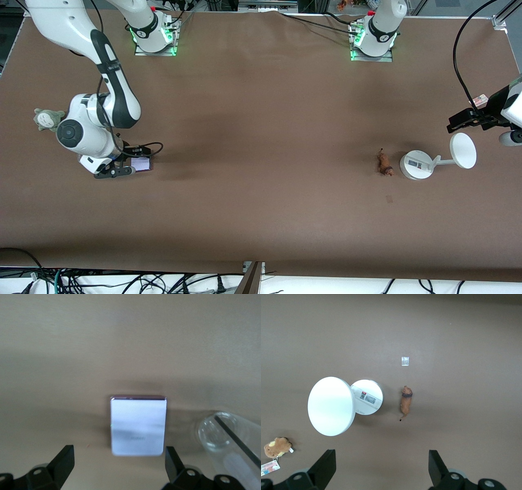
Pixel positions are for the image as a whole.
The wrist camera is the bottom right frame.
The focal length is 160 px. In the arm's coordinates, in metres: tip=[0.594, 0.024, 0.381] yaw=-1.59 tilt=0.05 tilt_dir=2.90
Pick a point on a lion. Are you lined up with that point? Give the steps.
Lion: pixel (405, 403)
Going straight down, the gripper lands at: (391, 396)
Error right in the picture ≈ 0.047 m
Error up in the picture ≈ -0.015 m
Picture right, in the arm's axes = (cos(yaw), sin(yaw)) = (cos(-1.59), sin(-1.59)) = (-0.019, -1.000)
Picture up, in the arm's axes = (-sin(yaw), cos(yaw)) = (1.000, -0.019)
Move = error right × picture right + error up × picture up = 0.047 × (-0.019, -1.000) + (-0.015) × (1.000, -0.019) = (-0.016, -0.047) m
New position = tip + move = (0.594, 0.024) + (-0.016, -0.047) = (0.578, -0.023) m
Distance to move = √((-0.016)² + (-0.047)²) = 0.050 m
Lined up (within 0.02 m)? 0.050 ≥ 0.02, so no
